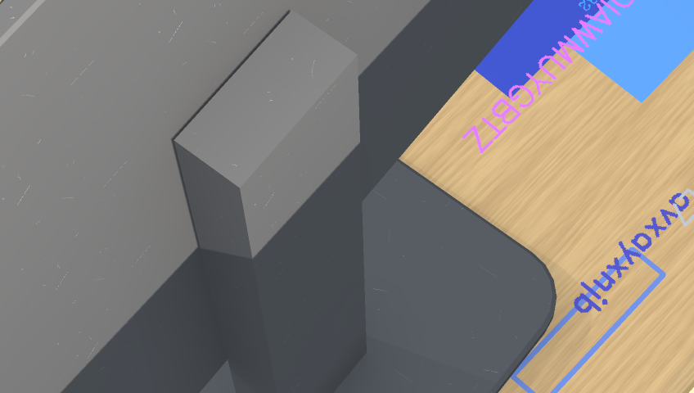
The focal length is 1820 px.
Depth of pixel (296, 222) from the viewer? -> Pixel (296, 222) sits about 0.592m away.
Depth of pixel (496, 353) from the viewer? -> Pixel (496, 353) sits about 0.788m away.
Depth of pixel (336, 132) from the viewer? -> Pixel (336, 132) sits about 0.571m away.
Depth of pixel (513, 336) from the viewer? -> Pixel (513, 336) sits about 0.791m away.
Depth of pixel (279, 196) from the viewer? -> Pixel (279, 196) sits about 0.561m away.
